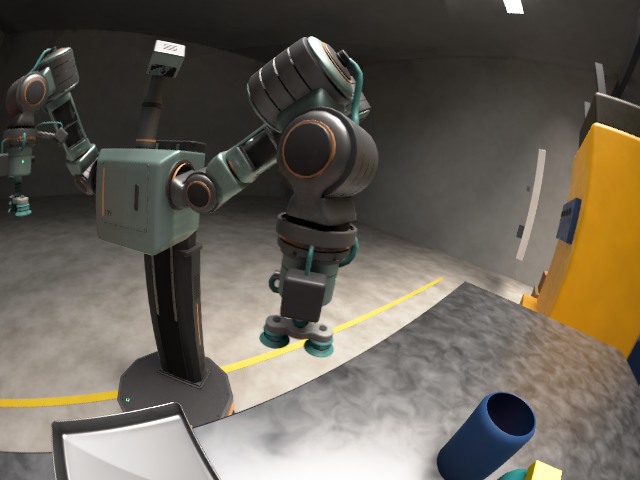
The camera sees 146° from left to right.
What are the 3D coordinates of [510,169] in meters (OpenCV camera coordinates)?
(4.211, -1.558, 4.286)

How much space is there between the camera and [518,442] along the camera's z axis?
162mm

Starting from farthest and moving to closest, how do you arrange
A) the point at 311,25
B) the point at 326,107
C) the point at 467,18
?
the point at 311,25 > the point at 467,18 > the point at 326,107

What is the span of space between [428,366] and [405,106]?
7.21m

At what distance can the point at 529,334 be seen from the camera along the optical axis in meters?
0.65

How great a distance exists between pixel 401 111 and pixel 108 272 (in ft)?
24.12

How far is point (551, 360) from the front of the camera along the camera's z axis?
49.0 centimetres

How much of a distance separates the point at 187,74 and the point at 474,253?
9827 mm

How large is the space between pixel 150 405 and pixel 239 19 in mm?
7760

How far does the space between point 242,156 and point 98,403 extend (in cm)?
148.6

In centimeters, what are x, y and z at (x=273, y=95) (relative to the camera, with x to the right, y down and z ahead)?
(-3.8, -11.9, 18.0)

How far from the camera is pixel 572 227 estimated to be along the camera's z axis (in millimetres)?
1340

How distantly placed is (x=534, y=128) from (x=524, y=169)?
3.310ft

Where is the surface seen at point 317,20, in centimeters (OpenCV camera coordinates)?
(-6.2, -548.4, 459.0)

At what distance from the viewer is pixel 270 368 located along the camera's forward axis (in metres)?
1.46

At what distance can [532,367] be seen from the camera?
0.47m

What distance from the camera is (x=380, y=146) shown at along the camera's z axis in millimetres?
6837

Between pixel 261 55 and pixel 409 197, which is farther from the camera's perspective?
pixel 261 55

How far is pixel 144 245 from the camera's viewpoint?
0.54 metres

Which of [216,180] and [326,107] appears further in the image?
[216,180]

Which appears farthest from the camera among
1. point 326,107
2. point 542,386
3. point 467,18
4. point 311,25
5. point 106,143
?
point 106,143

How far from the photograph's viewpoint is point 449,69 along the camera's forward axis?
492.8cm

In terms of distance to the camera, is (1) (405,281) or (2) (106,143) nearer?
(1) (405,281)
